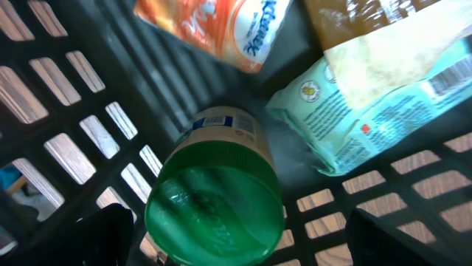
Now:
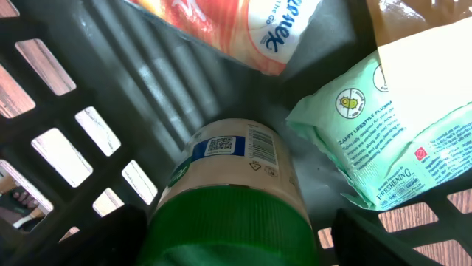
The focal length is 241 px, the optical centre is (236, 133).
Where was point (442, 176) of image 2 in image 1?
[382, 145]
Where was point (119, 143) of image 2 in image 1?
[136, 131]
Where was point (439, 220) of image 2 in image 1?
[386, 181]
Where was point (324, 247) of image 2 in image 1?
[301, 210]
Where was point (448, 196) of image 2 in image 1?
[392, 164]
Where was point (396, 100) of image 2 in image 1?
[342, 89]
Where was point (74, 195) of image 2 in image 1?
[106, 166]
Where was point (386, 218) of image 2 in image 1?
[348, 185]
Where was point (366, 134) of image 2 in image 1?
[323, 114]
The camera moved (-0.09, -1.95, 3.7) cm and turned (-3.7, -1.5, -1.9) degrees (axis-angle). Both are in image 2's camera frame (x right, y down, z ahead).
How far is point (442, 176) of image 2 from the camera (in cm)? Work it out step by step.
Same point in image 1: (382, 145)
Lens distortion: small
Without the rotation = (382, 145) rotated by (3.7, 1.5, 1.9) degrees = (390, 135)
Parallax in x = 390 - 442 = -52 px
Pixels from centre = 390 - 236 = 154 px
Depth = (focal length · move right - pixels from centre · move ahead) / parallax = (241 · (-0.09) - 154 · 3.7) / (-52) = (-21.69 - 569.8) / (-52) = -591.49 / (-52) = 11.4 cm
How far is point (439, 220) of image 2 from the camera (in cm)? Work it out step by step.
Same point in image 1: (386, 181)
Lens distortion: small
Without the rotation = (386, 181) rotated by (3.7, 1.5, 1.9) degrees = (392, 171)
Parallax in y = 171 - 220 = -49 px
Pixels from centre = 171 - 133 = 38 px
Depth = (focal length · move down - pixels from centre · move ahead) / parallax = (241 · (-1.95) - 38 · 3.7) / (-49) = (-469.95 - 140.6) / (-49) = -610.55 / (-49) = 12.5 cm
